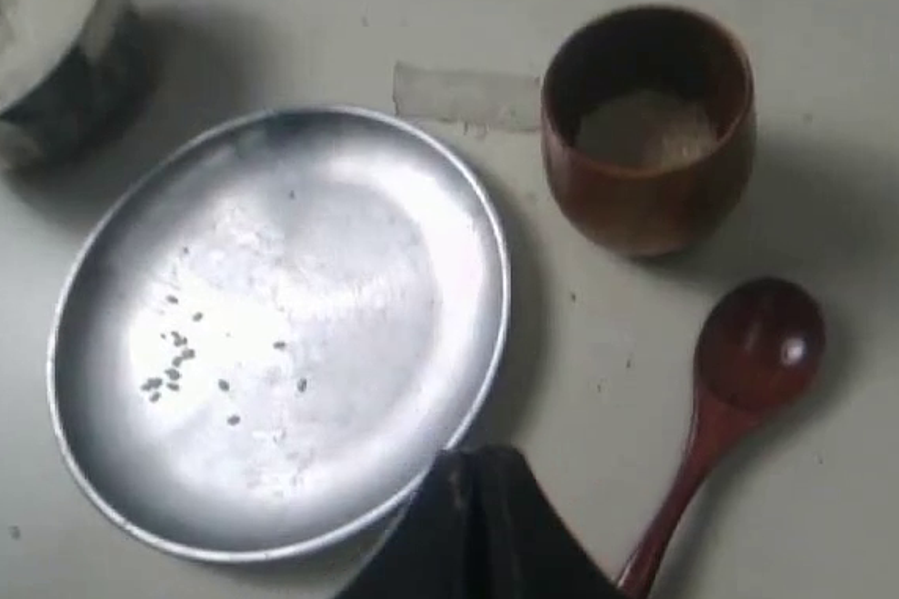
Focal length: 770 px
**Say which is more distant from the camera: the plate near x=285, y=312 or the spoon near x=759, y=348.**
The plate.

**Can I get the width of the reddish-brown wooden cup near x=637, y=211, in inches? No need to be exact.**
About 3in.

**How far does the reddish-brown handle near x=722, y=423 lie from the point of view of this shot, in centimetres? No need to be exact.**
About 27cm.

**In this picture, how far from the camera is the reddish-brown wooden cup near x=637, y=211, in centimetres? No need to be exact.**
About 26cm.

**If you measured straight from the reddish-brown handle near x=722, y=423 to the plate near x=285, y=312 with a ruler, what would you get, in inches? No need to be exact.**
About 7in.

